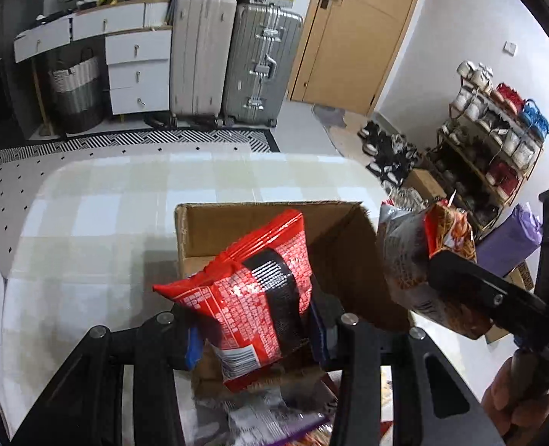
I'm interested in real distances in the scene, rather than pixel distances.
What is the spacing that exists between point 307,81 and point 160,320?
8.201 ft

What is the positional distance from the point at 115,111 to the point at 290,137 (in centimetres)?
129.2

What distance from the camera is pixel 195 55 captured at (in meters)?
1.039

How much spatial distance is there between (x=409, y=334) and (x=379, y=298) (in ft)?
0.697

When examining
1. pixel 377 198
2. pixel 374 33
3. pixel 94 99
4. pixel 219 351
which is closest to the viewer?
pixel 219 351

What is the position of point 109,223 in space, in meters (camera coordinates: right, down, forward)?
(-0.271, 0.003, 0.317)

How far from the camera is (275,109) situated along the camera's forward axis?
1502 millimetres

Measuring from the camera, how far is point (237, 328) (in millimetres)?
84

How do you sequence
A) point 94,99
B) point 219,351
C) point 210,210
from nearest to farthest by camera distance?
point 219,351 < point 210,210 < point 94,99

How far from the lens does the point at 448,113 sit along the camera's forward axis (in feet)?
5.025

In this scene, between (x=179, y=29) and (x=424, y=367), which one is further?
(x=179, y=29)

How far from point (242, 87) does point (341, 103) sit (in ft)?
4.997

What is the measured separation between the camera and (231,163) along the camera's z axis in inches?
18.43

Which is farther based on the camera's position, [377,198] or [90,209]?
[377,198]

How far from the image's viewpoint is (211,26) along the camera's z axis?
900 millimetres

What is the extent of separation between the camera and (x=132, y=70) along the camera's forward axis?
3.263 ft

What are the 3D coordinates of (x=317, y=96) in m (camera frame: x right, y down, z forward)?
(0.488, -1.353, 2.230)

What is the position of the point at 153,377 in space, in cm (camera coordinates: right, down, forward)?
(-3.2, 4.3, 4.7)

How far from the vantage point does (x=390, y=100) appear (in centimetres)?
226.2

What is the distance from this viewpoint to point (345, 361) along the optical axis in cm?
6.5

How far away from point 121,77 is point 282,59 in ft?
3.345

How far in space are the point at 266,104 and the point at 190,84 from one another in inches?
20.86

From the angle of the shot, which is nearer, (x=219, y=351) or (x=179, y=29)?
(x=219, y=351)
